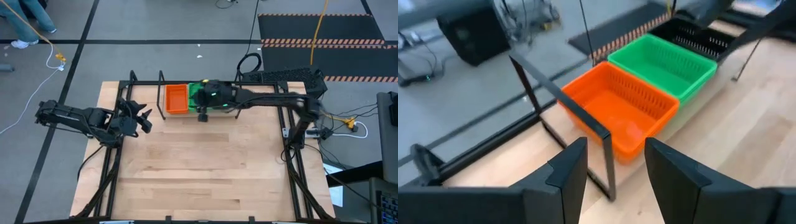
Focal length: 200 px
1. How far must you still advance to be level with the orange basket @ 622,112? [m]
0.246
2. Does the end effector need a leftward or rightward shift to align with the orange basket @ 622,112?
right
